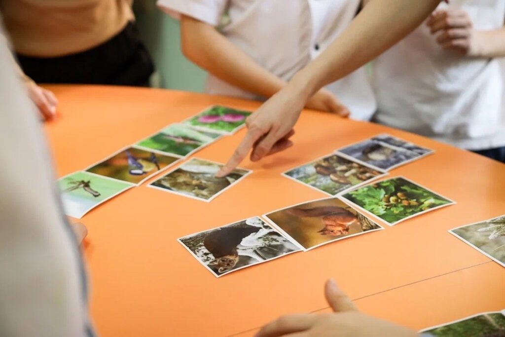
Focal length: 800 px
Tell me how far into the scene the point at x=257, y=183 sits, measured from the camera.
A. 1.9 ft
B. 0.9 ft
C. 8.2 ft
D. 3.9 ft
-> D
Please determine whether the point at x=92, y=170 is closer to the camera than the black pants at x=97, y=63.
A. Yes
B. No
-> A
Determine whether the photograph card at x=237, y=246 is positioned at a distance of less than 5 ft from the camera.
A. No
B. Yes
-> B
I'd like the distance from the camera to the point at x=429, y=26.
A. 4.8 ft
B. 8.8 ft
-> A
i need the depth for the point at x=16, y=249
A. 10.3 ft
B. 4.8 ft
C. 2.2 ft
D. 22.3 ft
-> C
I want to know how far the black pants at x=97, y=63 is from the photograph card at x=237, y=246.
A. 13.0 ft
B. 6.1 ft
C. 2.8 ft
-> C
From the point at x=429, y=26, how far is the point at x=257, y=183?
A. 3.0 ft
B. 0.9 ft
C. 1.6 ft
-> C
